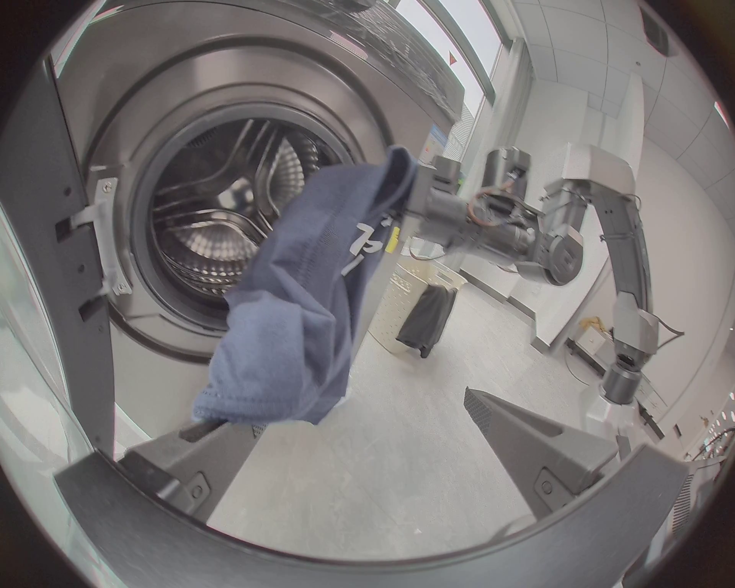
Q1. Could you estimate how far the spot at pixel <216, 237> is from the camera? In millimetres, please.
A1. It's roughly 417 mm from the lens.

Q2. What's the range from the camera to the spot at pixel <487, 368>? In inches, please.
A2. The camera is 36.1 in from the spot at pixel <487, 368>.

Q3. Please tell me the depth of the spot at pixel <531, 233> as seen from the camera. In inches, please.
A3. Maybe 6.6 in.

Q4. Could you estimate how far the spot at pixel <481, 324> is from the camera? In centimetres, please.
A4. Depth: 137.1 cm.

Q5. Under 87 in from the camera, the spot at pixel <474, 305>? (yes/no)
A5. Yes

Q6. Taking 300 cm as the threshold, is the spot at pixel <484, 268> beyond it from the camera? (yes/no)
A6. No

